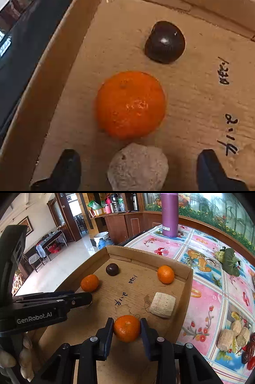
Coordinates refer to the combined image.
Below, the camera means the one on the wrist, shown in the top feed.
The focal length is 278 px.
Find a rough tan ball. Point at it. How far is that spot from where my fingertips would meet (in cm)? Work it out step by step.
Where the fingertips would meet: at (138, 155), depth ≈ 13.1 cm
Rough tan ball: at (137, 173), depth ≈ 11.6 cm
Forward = object depth - fingertip depth = 11.6 - 13.1 = -1.5 cm
Right of the fingertips ≈ 0.0 cm
Down from the fingertips ≈ 0.4 cm
Distance = √(forward² + right² + down²) = √((-1.5)² + 0.0² + 0.4²) = 1.6 cm
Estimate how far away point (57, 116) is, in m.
0.14
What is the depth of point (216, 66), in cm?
18.9
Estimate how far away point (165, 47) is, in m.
0.17
